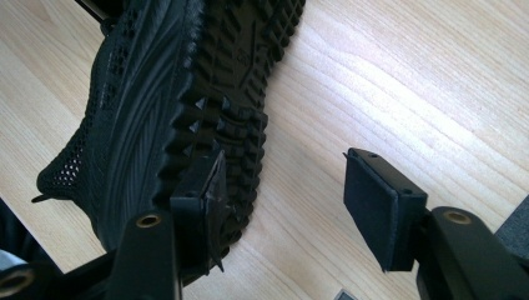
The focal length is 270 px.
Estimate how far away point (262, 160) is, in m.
0.179
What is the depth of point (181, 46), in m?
0.103
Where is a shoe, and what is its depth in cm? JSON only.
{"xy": [190, 53], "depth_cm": 10.2}
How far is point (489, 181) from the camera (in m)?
0.160
